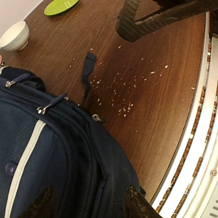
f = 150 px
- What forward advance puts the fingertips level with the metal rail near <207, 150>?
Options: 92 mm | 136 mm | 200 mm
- 92 mm
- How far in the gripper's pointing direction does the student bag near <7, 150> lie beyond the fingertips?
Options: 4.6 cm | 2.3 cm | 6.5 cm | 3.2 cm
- 6.5 cm
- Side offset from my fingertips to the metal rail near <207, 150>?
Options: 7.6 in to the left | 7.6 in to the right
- 7.6 in to the right
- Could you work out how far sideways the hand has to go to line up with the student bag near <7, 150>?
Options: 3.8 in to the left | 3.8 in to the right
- 3.8 in to the left
